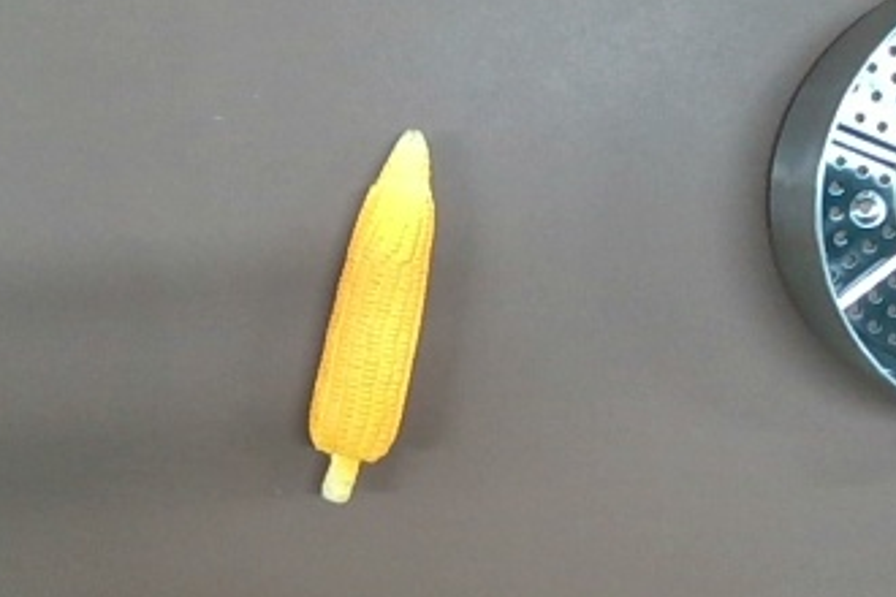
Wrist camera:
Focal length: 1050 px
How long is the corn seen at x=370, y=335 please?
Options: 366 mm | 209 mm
209 mm

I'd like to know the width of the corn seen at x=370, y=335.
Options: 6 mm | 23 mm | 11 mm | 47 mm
47 mm

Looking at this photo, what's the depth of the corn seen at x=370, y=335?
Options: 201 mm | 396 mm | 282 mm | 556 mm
556 mm

